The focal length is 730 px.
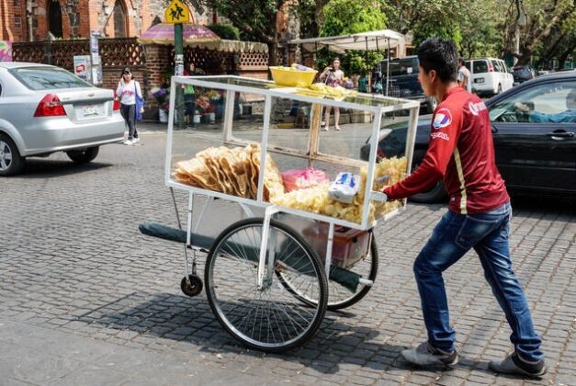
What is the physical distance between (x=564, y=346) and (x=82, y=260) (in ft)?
14.0

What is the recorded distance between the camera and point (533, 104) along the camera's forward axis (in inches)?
352

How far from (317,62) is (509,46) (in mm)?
25397

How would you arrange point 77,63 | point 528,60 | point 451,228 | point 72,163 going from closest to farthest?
point 451,228, point 72,163, point 77,63, point 528,60

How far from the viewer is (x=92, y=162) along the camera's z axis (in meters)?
13.3

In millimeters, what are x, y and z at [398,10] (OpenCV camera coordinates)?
(4328, -7159, 28703)

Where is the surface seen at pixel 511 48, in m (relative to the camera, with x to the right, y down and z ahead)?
(13.93, -9.03, 45.62)

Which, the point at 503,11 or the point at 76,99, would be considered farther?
the point at 503,11

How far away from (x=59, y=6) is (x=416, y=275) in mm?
30611

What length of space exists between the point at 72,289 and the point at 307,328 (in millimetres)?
2377

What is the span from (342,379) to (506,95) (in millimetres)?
5884

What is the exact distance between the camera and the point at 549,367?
4.43m

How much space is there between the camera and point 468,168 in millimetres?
4117

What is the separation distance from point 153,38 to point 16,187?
12.9 meters

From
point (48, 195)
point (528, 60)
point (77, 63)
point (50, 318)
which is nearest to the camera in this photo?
point (50, 318)

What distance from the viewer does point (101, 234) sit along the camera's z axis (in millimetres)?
7801

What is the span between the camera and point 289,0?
2484 cm

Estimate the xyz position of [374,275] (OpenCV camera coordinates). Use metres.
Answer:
(0.64, 0.61, 5.39)

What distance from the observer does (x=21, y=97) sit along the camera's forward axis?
11.5m

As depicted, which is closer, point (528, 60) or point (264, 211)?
point (264, 211)

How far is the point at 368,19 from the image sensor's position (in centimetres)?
2523

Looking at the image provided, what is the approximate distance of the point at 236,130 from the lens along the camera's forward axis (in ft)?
18.4

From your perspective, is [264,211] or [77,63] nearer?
[264,211]
